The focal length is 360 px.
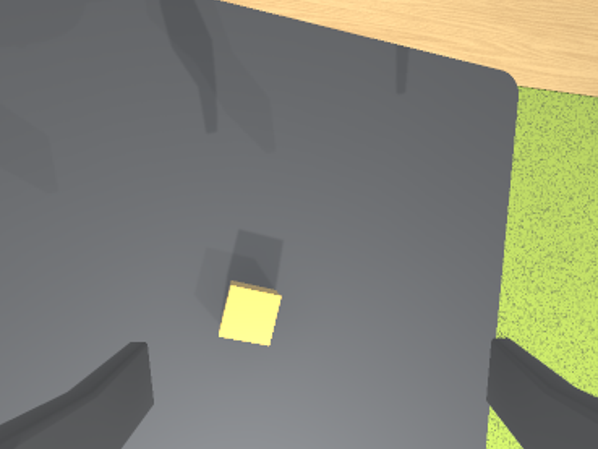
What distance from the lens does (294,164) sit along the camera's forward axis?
239 millimetres

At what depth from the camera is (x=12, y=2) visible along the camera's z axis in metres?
0.216

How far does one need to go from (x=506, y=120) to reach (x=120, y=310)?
0.299m

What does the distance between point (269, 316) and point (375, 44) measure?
0.645ft

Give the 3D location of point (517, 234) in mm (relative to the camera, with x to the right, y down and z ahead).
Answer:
(170, 8, 269)

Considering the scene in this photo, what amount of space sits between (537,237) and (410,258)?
0.360ft

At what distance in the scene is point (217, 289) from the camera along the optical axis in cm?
22.6

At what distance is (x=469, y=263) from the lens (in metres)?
0.259

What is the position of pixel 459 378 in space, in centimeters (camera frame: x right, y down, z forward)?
(11.9, 11.4, 25.2)

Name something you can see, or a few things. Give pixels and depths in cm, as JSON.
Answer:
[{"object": "cube", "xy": [250, 313], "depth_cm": 20.0}]

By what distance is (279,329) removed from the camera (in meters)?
0.231

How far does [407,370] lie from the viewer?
246 mm

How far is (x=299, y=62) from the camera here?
24.4 cm

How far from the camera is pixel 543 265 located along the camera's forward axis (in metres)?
0.272

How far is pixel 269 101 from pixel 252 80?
17 millimetres
